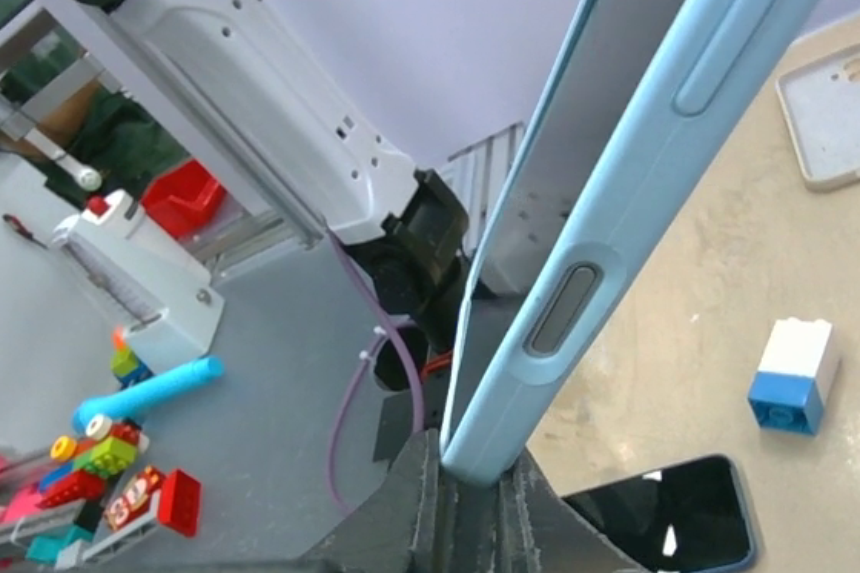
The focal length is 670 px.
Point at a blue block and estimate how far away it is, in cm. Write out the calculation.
Location: (785, 403)
Opposite edges: (748, 399), (823, 407)
Span in pixels = √((823 − 748)² + (407 − 399)²) = 75 px
Real span ≈ 4.1 cm
Depth = focal length × real span ÷ span in pixels = 670 × 4.1 ÷ 75 = 36.6 cm
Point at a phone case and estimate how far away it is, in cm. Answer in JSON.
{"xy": [853, 128], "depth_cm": 49.5}
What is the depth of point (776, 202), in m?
0.497
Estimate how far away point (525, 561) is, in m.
0.080
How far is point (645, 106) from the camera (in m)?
0.072
